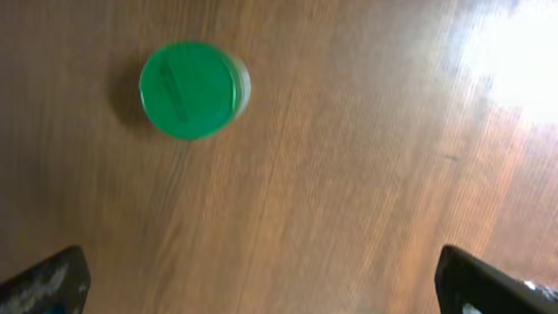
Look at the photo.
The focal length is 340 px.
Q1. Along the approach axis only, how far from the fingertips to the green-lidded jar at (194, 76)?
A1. 14.4cm

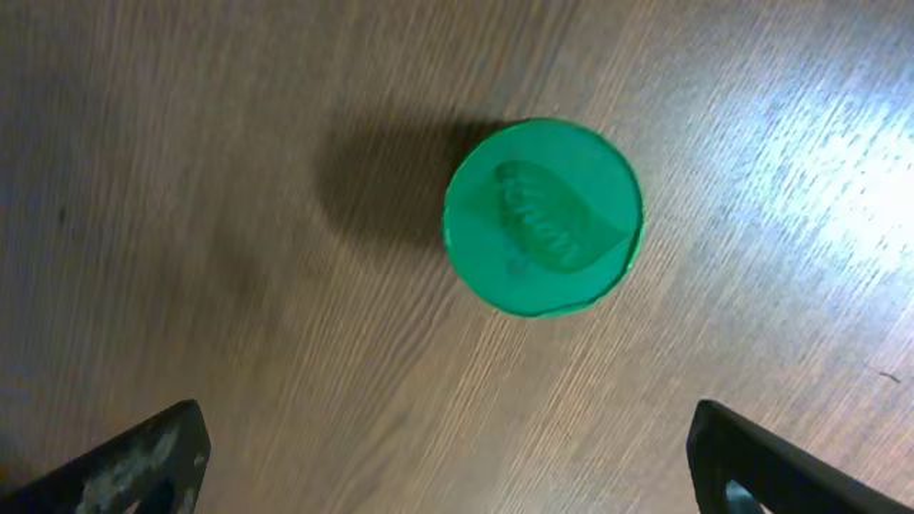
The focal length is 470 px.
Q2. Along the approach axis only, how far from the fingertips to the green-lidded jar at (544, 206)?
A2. 7.1cm

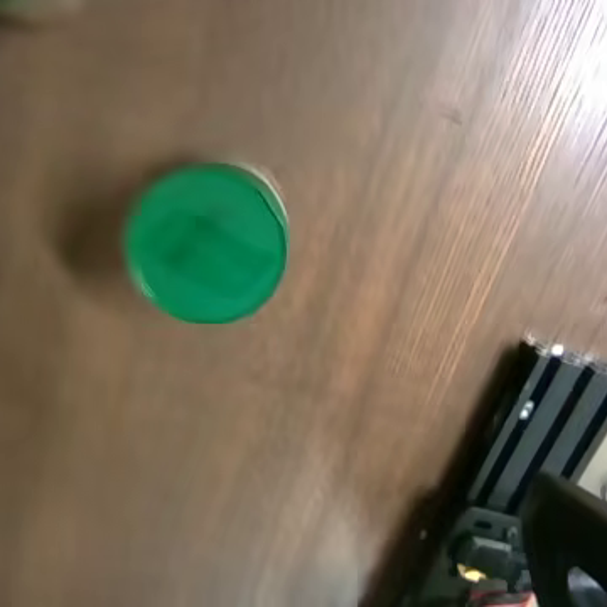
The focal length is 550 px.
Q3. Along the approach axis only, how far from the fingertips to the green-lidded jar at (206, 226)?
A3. 14.0cm

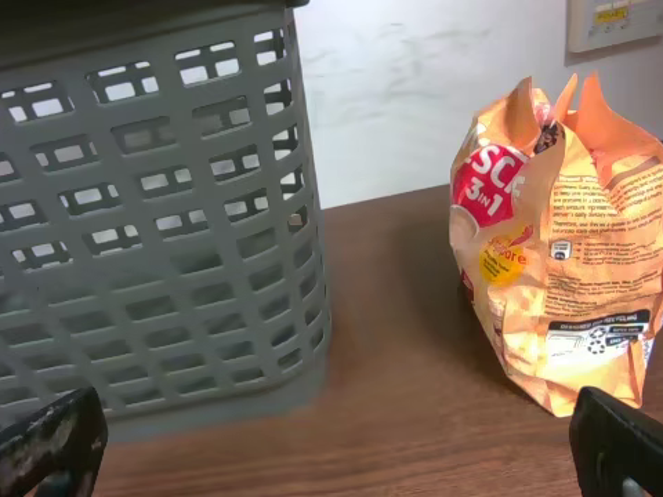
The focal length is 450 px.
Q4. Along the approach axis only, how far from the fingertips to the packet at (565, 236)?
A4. 14.7cm

